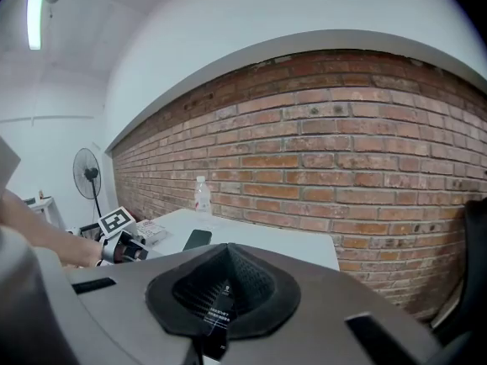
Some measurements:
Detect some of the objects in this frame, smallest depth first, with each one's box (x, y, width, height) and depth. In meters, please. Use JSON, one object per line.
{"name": "white box", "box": [135, 220, 32, 26], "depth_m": 0.423}
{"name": "clear plastic bottle", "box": [194, 176, 18, 43], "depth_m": 0.480}

